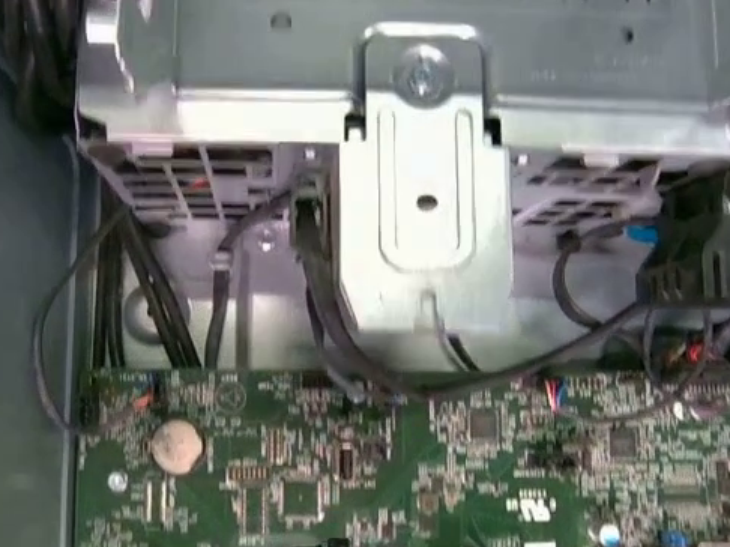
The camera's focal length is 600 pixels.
- farther from camera (the metal drive cage at pixel column 427, row 187 vs the coin battery at pixel column 174, row 442): the coin battery
- the coin battery at pixel column 174, row 442 span across: 2.1 cm
